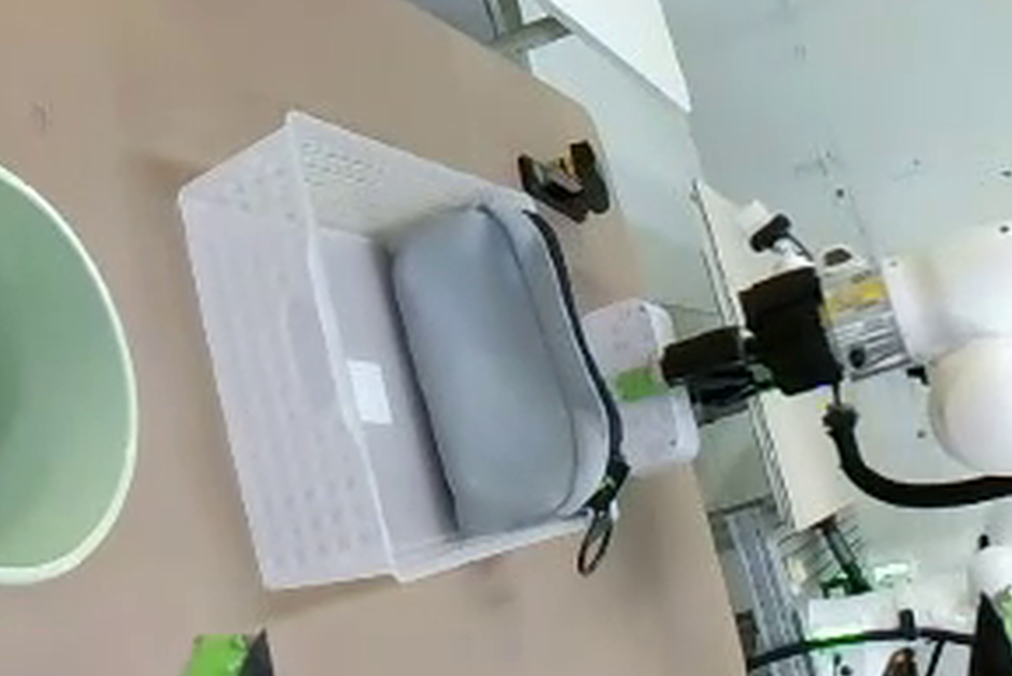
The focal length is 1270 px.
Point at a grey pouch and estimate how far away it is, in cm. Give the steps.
Position in the image: (523, 418)
Endpoints: (463, 208), (554, 520)
Apparent span = sqrt((554 - 463)^2 + (520 - 208)^2) = 325 px
Physical span: about 18.2 cm
Distance from the camera = focal length * physical span / apparent span = 1270 * 18.2 / 325 = 71.1 cm
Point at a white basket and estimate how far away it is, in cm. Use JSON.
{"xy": [344, 495], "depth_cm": 53.1}
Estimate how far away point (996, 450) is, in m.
0.870
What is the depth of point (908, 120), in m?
3.584
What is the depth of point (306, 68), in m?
0.735
